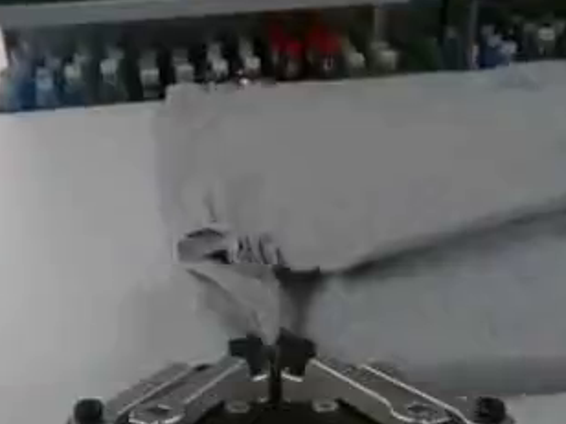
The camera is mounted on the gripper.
Question: Find the distance between pixel x=181, y=68 and the camera.
Answer: ~48.8 in

Question: What's the range from the camera to pixel x=460, y=301?
Answer: ~10.6 in

Question: How far is pixel x=460, y=301 to pixel x=186, y=219?
Answer: ~5.6 in

Question: How far are pixel x=122, y=241 and pixel x=114, y=342 from each other?
Answer: ~3.0 in

Question: farther from camera: pixel x=559, y=112 or pixel x=114, y=342?
Answer: pixel x=559, y=112

Question: In this picture, how far from the camera is pixel x=508, y=289?
Answer: ~10.9 in

